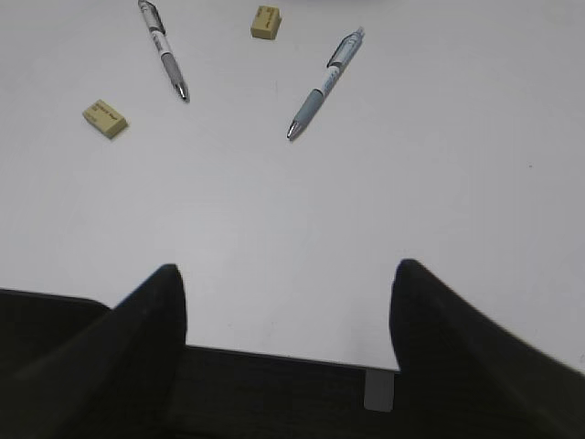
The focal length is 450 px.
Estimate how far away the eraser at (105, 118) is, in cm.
39.1
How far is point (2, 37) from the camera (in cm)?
44.4
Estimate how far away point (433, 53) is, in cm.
42.8
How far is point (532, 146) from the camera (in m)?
0.379
